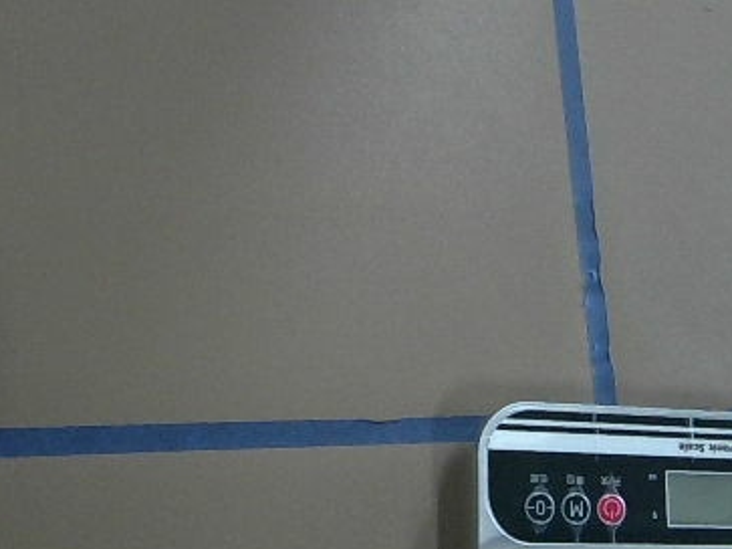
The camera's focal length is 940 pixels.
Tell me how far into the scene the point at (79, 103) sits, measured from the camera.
About 34.7 centimetres
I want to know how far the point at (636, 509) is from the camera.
About 35.3 centimetres
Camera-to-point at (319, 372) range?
About 35.1 centimetres
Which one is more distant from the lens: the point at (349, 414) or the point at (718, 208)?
The point at (718, 208)
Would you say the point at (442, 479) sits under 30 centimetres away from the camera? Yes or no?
No
